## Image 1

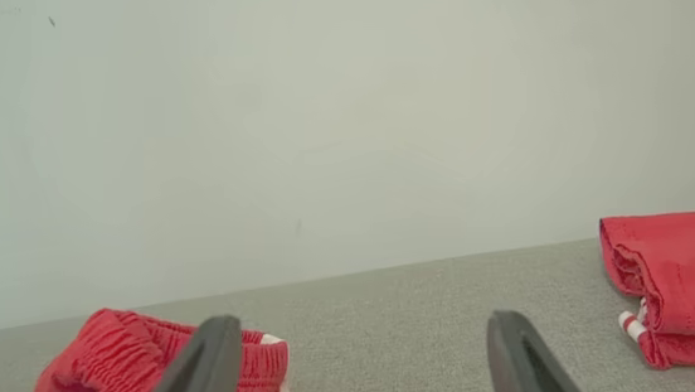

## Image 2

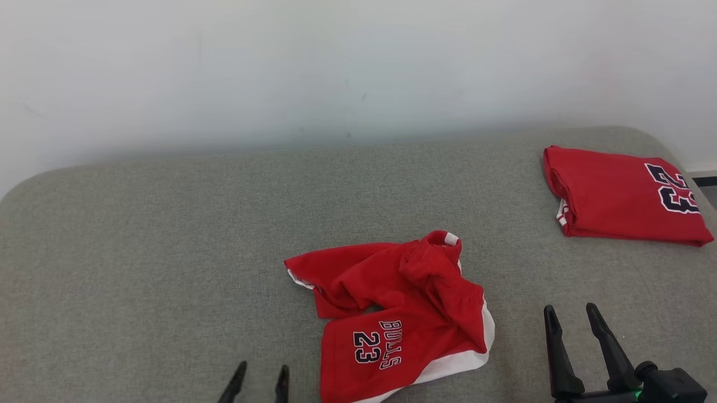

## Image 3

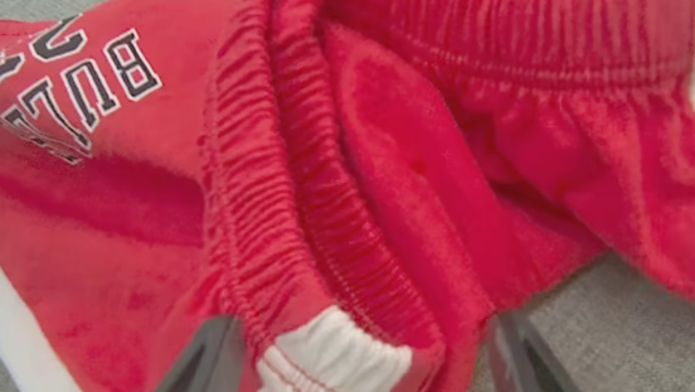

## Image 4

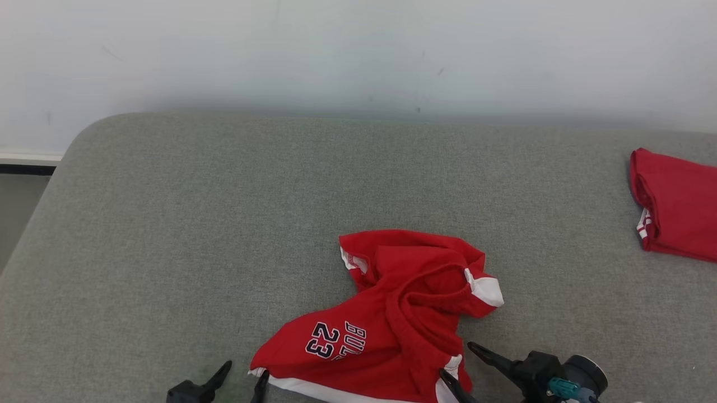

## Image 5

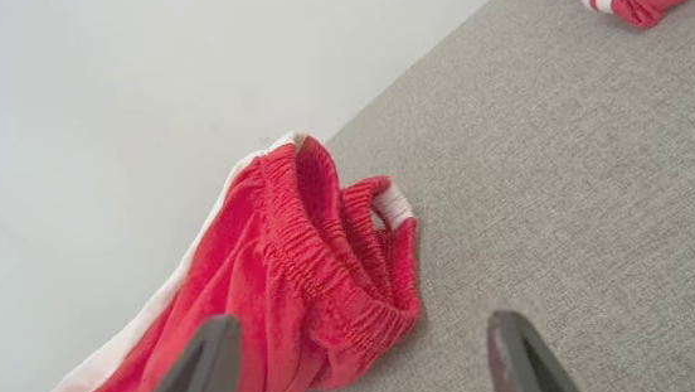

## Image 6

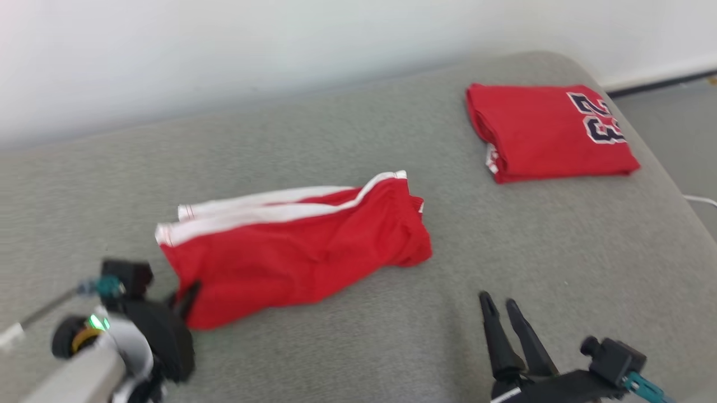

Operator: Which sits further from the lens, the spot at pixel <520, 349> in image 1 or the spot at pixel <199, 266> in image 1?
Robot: the spot at pixel <199, 266> in image 1
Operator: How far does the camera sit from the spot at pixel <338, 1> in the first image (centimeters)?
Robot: approx. 62.5 cm
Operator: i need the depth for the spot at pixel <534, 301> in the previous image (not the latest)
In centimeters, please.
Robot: approx. 20.4 cm
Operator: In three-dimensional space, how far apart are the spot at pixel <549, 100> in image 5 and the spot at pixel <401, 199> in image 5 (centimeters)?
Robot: approx. 7.9 cm
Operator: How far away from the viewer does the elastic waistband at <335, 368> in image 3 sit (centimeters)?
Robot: approx. 10.3 cm
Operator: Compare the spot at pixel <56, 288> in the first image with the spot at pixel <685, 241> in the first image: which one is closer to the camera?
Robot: the spot at pixel <685, 241> in the first image
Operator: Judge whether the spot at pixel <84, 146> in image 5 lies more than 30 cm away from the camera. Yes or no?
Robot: yes
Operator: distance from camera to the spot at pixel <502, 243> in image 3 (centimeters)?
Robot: approx. 13.4 cm
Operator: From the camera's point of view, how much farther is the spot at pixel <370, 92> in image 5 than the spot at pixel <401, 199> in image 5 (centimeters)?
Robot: approx. 36.7 cm
